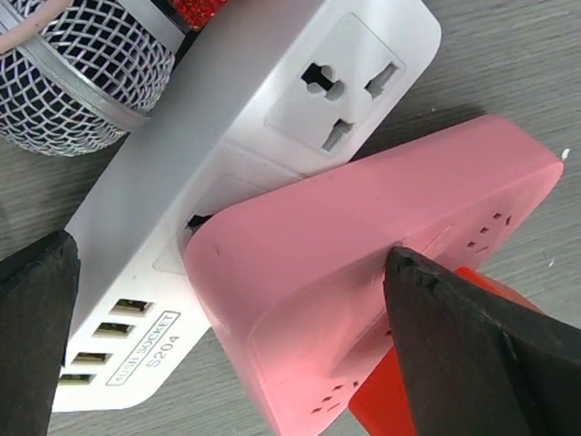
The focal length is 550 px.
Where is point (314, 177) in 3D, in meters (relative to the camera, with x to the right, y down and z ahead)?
(0.006, -0.011, 0.156)

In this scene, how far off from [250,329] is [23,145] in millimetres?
68

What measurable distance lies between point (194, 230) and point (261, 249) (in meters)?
0.021

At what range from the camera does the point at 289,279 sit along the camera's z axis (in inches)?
5.16

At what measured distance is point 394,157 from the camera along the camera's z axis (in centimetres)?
17.2

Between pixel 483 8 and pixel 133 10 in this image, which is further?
pixel 483 8

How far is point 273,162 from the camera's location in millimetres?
144

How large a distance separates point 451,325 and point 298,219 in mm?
51

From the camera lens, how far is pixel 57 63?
10.5cm

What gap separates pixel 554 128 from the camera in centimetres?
22.9

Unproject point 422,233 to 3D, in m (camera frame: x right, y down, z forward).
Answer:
(0.036, 0.004, 0.156)

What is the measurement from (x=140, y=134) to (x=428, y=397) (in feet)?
0.315

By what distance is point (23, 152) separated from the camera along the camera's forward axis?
160 mm

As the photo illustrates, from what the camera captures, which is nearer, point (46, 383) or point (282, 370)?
point (46, 383)

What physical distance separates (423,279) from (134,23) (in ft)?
0.270

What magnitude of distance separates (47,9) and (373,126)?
92 millimetres

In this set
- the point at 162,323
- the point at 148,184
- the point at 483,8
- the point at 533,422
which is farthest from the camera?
the point at 483,8

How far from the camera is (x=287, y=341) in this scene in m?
0.141

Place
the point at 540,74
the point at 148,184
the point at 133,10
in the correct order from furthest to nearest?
1. the point at 540,74
2. the point at 148,184
3. the point at 133,10

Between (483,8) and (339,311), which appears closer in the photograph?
(339,311)

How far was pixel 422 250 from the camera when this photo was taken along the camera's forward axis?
0.163 metres

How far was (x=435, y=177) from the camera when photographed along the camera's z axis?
170 mm

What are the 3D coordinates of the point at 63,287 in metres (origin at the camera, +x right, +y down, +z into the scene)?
(-0.055, 0.017, 0.130)
